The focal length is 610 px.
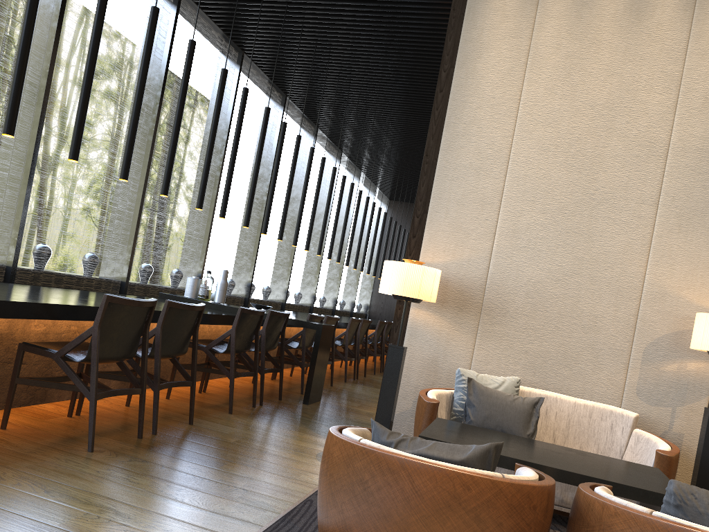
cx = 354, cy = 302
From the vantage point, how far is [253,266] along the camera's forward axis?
30.7ft

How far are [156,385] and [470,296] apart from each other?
2109mm

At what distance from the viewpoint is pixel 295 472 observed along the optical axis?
3.50 metres

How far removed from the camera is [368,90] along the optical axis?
8.47 metres

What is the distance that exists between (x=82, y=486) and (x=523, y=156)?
325cm

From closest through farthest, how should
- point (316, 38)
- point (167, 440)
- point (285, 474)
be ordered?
point (285, 474), point (167, 440), point (316, 38)

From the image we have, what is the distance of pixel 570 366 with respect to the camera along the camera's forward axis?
3953mm

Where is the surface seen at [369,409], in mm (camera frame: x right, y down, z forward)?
(148, 1066, 6086)

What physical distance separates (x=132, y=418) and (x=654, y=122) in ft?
12.7

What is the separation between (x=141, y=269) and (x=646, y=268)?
5.29 m

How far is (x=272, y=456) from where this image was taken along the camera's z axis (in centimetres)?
376

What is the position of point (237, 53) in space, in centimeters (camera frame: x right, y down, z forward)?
(-151, -322, 794)

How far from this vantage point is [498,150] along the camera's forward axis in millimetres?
4144

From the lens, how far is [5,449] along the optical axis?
2997mm

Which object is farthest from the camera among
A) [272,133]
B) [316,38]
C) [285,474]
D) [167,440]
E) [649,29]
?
[272,133]

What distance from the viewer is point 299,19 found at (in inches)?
262

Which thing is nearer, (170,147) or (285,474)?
(285,474)

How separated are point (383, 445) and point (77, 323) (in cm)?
299

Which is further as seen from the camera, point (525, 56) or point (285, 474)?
point (525, 56)

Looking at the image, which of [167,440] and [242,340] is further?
[242,340]

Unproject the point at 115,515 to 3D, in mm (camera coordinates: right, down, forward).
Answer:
(-960, 856, 2461)

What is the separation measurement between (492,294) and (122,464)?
2486 millimetres

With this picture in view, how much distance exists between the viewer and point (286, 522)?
2.72 m
